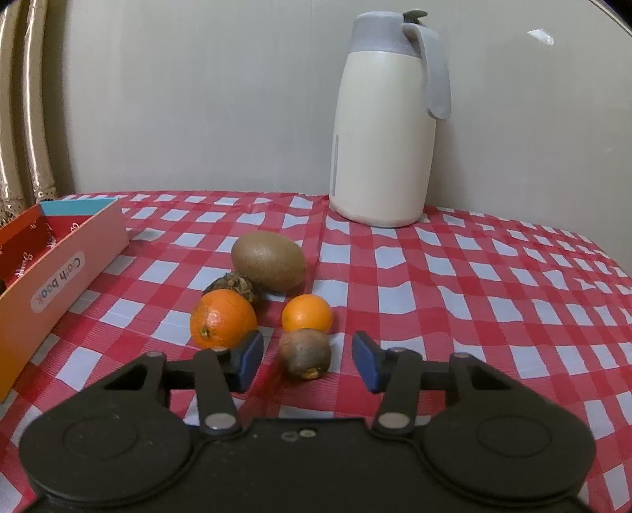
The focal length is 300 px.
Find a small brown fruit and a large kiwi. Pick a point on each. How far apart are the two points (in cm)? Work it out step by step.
Small brown fruit: at (305, 353), depth ≈ 15.3 cm
Large kiwi: at (269, 266), depth ≈ 21.0 cm
Difference across the image ≈ 5.4 cm
Depth difference = 21.0 − 15.3 = 5.7 cm
Total distance = √(difference across the image² + depth difference²) = √(5.4² + 5.7²) = 7.9 cm
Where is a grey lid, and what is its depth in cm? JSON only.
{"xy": [380, 34], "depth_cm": 23.8}
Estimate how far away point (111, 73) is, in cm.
38.3
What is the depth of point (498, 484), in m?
0.033
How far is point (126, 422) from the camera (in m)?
0.049
